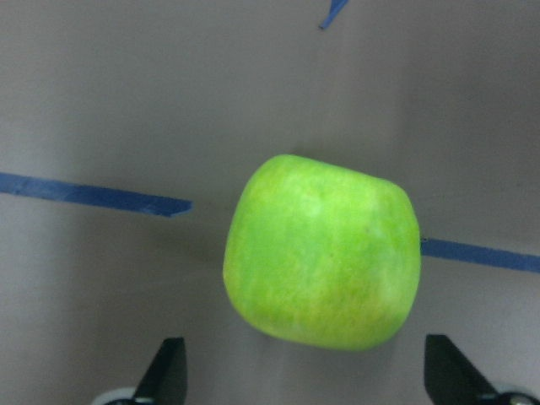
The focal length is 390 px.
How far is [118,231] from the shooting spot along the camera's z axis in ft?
0.645

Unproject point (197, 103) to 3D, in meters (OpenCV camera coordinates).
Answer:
(-0.036, -0.049, 0.189)

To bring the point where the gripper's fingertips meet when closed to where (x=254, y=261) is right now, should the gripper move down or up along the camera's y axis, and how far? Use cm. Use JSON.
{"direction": "up", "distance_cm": 3.4}

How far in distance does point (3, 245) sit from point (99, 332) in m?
0.064

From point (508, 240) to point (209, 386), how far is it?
182 millimetres

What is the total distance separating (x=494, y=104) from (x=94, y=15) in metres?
0.200

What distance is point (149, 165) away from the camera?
0.632ft

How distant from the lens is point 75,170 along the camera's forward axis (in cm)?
19.0

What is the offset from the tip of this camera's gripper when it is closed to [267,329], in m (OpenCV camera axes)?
(-0.015, -0.003, 0.010)

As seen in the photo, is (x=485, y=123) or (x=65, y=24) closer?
(x=65, y=24)

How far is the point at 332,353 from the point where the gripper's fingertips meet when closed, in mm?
66

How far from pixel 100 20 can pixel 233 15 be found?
61 mm

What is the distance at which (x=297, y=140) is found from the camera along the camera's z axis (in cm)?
19.6

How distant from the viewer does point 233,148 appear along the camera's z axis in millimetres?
194

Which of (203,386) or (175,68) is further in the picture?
(203,386)

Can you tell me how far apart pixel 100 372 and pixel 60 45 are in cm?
16.6

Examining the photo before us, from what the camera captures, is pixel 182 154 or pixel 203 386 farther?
pixel 203 386

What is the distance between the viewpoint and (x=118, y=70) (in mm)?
184

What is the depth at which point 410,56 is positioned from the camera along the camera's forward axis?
193mm

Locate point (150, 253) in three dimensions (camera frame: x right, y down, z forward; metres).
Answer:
(-0.062, 0.025, 0.200)

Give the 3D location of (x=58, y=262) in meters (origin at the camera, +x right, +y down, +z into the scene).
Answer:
(-0.108, 0.030, 0.197)

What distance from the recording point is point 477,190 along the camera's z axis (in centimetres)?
20.7

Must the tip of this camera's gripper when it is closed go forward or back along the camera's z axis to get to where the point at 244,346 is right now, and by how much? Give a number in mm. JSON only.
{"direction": "forward", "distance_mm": 52}

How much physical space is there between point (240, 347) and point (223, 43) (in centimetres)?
15.6

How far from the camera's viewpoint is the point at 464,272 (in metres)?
0.215
